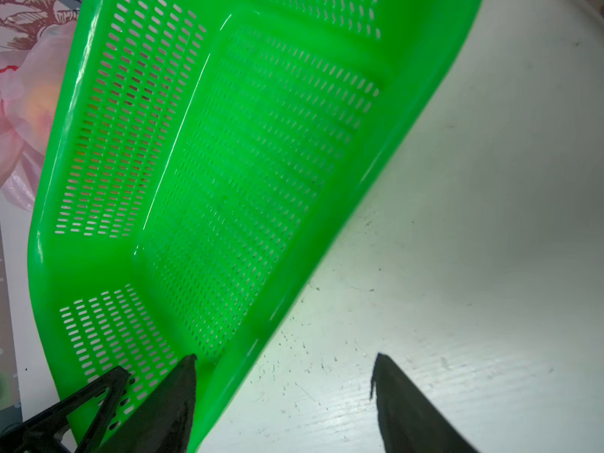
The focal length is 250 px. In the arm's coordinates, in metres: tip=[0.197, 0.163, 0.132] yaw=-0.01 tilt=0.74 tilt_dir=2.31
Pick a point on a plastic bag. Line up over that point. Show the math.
Plastic bag: at (22, 76)
Going straight down, the gripper lands at: (367, 299)
Gap right in the image ≈ -0.297 m
Gap up in the image ≈ 0.196 m
Image right, in the arm's axes = (cos(yaw), sin(yaw)) = (cos(-0.01), sin(-0.01)) = (1.000, -0.010)
Image up, in the arm's axes = (-sin(yaw), cos(yaw)) = (0.010, 1.000)
Move = gap right × image right + gap up × image up = -0.297 × (1.000, -0.010) + 0.196 × (0.010, 1.000) = (-0.295, 0.199) m
New position = tip + move = (0.197, 0.163) + (-0.295, 0.199) = (-0.098, 0.362) m
Length of the move = √((-0.295)² + 0.199²) = 0.356 m
Lined up before the move (within 0.02 m)? 0.356 ≥ 0.02, so no
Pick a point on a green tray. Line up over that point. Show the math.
Green tray: at (236, 114)
Going straight down, the gripper lands at: (367, 299)
Gap right in the image ≈ -0.116 m
Gap up in the image ≈ 0.158 m
Image right, in the arm's axes = (cos(yaw), sin(yaw)) = (cos(-0.01), sin(-0.01)) = (1.000, -0.010)
Image up, in the arm's axes = (-sin(yaw), cos(yaw)) = (0.010, 1.000)
Move = gap right × image right + gap up × image up = -0.116 × (1.000, -0.010) + 0.158 × (0.010, 1.000) = (-0.114, 0.159) m
New position = tip + move = (0.197, 0.163) + (-0.114, 0.159) = (0.083, 0.322) m
Length of the move = √((-0.114)² + 0.159²) = 0.196 m
Lined up before the move (within 0.02 m)? 0.196 ≥ 0.02, so no
